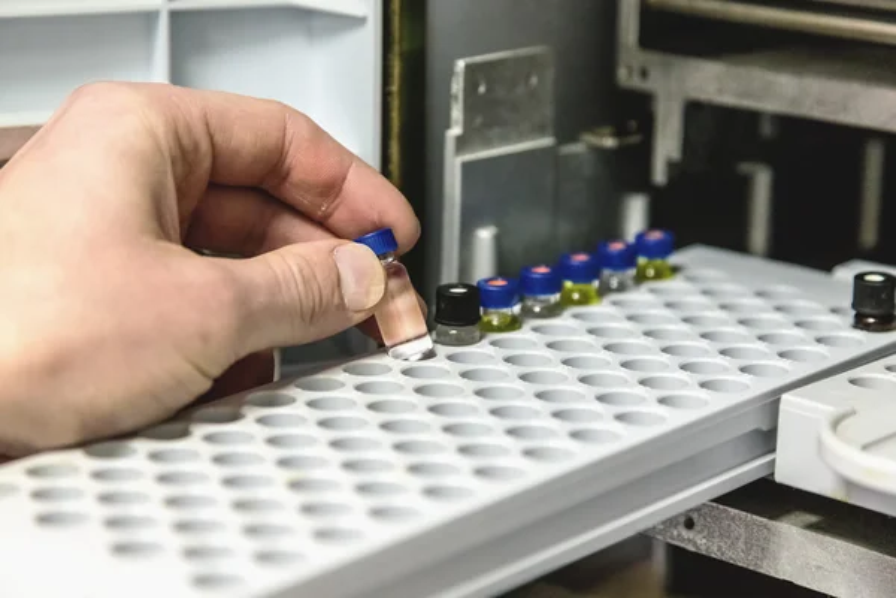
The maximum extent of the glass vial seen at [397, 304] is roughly 0.03m.
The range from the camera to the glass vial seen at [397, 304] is 0.55m.
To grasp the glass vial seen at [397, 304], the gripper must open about 0.01m.
